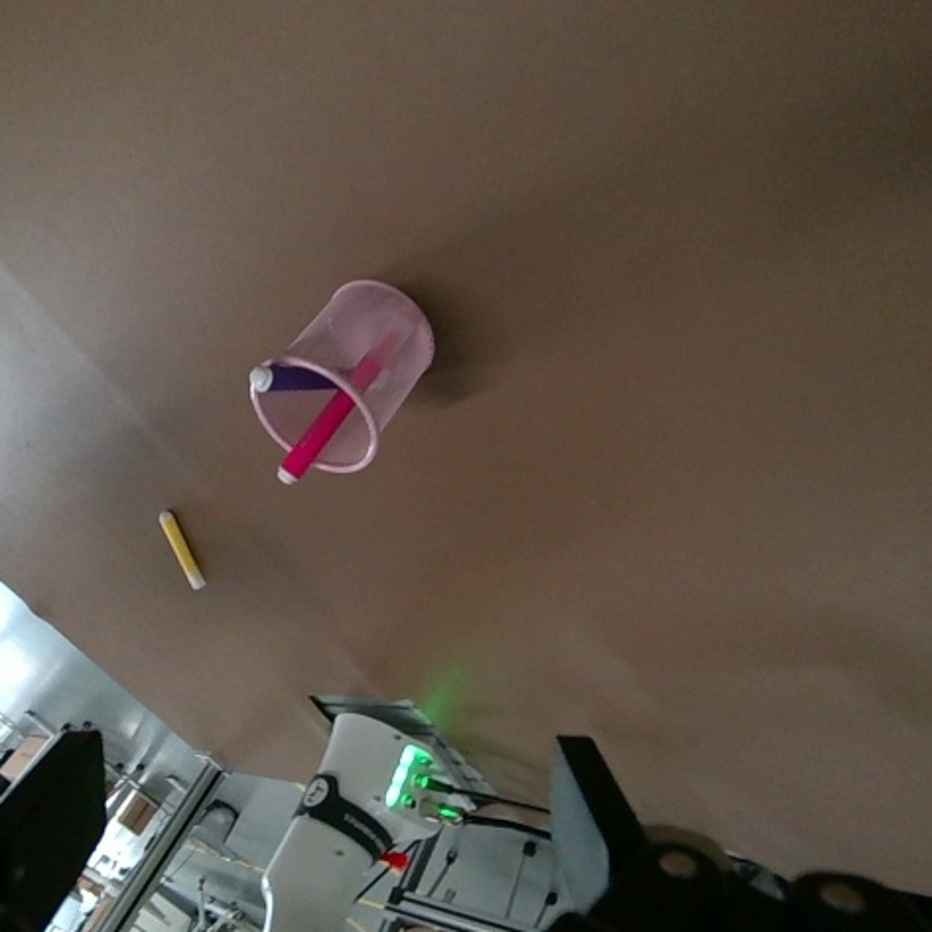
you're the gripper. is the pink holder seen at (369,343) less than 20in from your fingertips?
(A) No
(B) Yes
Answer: B
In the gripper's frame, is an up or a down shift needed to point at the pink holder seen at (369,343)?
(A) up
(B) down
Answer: A
